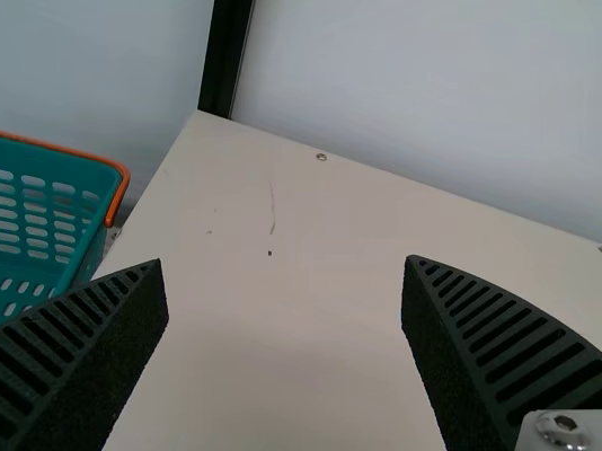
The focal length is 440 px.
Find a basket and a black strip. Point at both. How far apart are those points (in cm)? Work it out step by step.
Basket: at (34, 202), depth ≈ 51.5 cm
Black strip: at (227, 34), depth ≈ 49.2 cm
Gap across the image ≈ 29.8 cm
Depth gap = 51.5 - 49.2 = 2.3 cm
Total distance = √(gap across the image² + depth gap²) = √(29.8² + 2.3²) = 29.9 cm
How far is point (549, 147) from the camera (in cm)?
62.3
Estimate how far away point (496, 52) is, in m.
0.54
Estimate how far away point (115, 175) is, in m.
0.47
